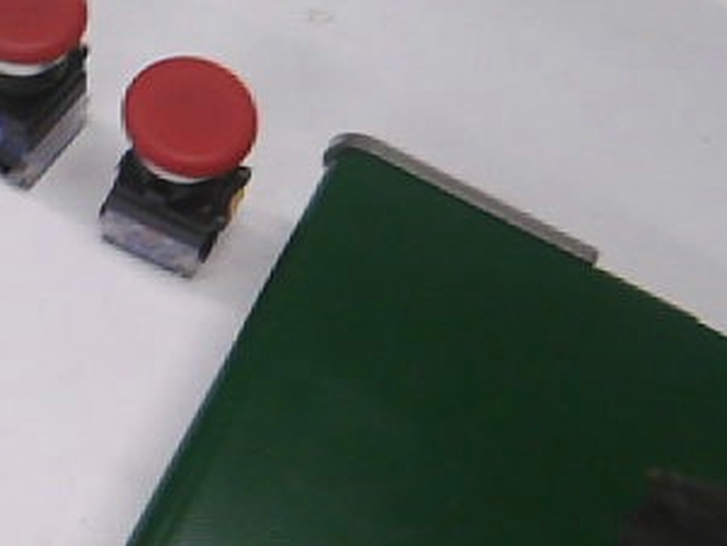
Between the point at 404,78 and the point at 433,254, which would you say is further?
the point at 404,78

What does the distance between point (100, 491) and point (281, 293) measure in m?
0.089

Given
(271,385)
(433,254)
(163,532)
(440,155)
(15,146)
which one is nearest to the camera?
(163,532)

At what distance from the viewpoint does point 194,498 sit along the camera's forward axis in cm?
28.6

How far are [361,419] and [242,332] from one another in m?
0.039

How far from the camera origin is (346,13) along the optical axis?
44.6cm

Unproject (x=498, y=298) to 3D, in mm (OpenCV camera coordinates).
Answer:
(37, 7, 331)

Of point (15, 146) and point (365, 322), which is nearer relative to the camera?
point (365, 322)

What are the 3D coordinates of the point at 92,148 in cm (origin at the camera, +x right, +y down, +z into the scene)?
(-9.2, -4.2, 39.5)

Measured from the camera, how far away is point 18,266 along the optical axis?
1.218ft

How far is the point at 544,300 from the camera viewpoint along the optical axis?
33.4 centimetres

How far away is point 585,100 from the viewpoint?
45.7cm

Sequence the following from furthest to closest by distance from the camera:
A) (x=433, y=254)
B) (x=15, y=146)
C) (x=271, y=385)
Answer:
(x=15, y=146) → (x=433, y=254) → (x=271, y=385)

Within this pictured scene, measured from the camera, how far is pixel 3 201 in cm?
37.9

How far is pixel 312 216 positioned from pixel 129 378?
0.085m

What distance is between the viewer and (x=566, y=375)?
1.072 feet

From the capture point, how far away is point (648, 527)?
109 mm

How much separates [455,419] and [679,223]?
168mm

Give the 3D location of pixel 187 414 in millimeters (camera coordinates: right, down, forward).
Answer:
(-55, 44, 366)

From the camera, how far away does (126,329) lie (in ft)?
1.219

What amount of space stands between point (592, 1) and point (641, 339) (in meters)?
0.189

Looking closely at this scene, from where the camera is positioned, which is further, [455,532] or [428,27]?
[428,27]

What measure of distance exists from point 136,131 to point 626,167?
0.669 ft
